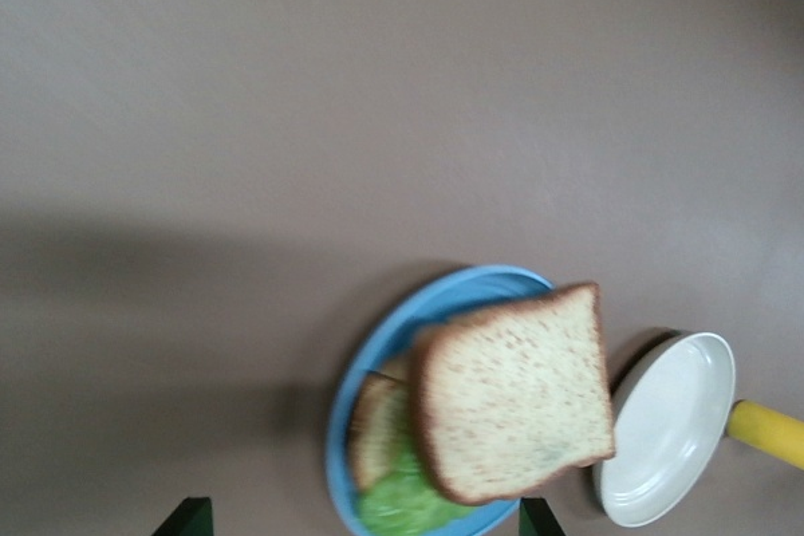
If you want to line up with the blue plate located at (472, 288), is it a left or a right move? right
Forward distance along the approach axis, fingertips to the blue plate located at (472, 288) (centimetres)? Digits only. 16
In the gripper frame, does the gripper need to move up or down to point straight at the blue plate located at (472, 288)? up
